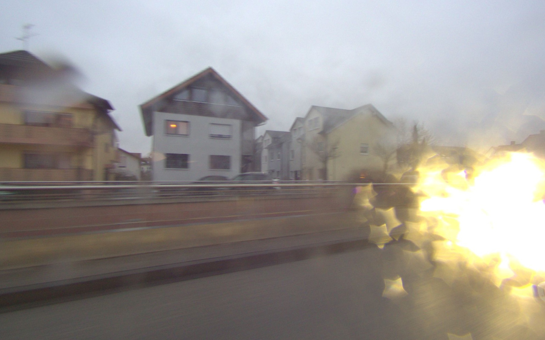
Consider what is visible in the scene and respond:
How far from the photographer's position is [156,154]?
23621 millimetres

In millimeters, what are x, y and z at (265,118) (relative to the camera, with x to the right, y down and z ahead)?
(-680, -4654, 26993)

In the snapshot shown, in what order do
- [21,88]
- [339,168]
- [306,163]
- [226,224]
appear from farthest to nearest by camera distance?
[306,163] > [339,168] > [21,88] > [226,224]

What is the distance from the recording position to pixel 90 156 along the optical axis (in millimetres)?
21804

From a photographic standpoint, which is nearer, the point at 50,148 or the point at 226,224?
the point at 226,224

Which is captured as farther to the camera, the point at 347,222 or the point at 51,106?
the point at 51,106

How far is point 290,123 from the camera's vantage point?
40200mm

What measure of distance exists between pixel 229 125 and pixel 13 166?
606 inches

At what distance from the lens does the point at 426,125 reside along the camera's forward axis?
40.4 metres

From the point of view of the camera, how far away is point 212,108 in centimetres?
2544

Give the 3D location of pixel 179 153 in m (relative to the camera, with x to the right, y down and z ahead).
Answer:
(-7.97, -1.37, 24.48)

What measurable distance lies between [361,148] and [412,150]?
10843mm

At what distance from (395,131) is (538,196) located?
1226 inches

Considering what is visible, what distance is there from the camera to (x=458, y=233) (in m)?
5.59

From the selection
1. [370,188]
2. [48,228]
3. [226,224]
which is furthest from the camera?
[226,224]

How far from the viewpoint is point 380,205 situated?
7619 mm

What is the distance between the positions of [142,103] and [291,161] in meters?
22.2

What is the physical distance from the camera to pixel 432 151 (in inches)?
989

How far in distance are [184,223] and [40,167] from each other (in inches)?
530

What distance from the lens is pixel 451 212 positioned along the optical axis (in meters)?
5.71

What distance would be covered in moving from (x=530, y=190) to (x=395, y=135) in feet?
100.0

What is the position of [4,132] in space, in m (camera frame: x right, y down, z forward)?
(-17.43, -2.31, 18.75)

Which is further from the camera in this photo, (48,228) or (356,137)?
(356,137)
